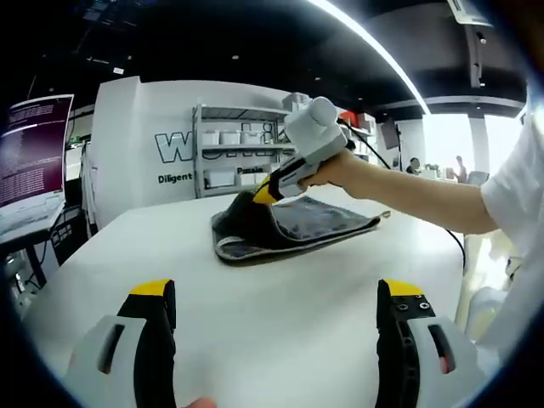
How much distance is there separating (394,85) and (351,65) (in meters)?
1.54

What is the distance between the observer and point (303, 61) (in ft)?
7.63

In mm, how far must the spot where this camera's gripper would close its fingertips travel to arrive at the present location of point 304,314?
67

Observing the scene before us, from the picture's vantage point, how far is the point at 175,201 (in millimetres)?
2401

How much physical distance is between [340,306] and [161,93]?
3.18 meters

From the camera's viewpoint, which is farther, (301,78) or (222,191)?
(301,78)

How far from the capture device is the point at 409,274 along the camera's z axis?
6.73 inches

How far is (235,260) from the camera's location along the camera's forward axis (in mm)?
269

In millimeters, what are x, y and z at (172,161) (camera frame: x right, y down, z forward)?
(-1505, -636, 2317)

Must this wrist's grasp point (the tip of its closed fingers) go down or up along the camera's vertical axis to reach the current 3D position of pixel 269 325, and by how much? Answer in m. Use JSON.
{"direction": "down", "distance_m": 0.059}

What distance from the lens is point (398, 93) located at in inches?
126.75

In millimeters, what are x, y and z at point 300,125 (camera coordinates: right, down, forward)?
(33, -98, 209)

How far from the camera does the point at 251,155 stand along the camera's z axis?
9.848 feet

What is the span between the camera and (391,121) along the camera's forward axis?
1660 millimetres

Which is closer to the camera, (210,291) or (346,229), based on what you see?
(210,291)

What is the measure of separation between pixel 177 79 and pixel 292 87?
7.440 ft

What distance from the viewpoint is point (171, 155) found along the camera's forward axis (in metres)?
2.29

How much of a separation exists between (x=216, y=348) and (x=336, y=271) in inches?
6.82

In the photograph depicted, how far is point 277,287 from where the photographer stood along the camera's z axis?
19.6cm

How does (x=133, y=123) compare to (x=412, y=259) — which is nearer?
(x=412, y=259)

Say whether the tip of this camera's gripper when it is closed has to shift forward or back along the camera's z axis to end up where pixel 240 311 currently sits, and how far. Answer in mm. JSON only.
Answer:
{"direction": "forward", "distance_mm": 32}

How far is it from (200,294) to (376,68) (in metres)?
4.14

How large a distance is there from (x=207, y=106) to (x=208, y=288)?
2342mm

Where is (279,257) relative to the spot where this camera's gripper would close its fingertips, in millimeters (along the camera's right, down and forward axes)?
(10, 33, 150)

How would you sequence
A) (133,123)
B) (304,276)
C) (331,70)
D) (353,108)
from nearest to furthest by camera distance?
(304,276) < (133,123) < (331,70) < (353,108)

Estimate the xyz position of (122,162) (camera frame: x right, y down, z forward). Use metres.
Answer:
(-2.134, -0.580, 1.813)

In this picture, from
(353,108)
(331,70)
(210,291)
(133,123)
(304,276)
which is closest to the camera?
(210,291)
